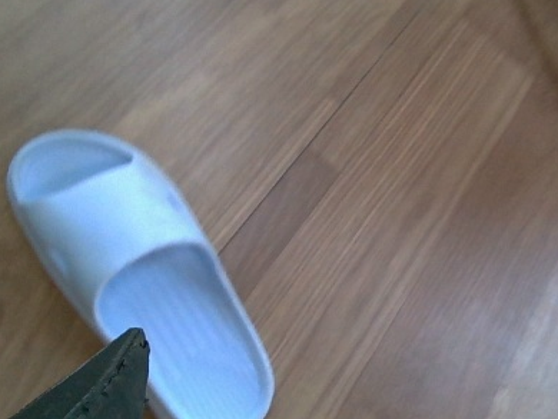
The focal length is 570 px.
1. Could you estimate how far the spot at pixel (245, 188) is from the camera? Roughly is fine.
0.45 m
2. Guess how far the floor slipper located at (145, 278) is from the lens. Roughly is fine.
0.40 m
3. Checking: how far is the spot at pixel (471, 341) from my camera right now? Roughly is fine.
0.45 m
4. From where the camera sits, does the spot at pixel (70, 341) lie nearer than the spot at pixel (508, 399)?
yes
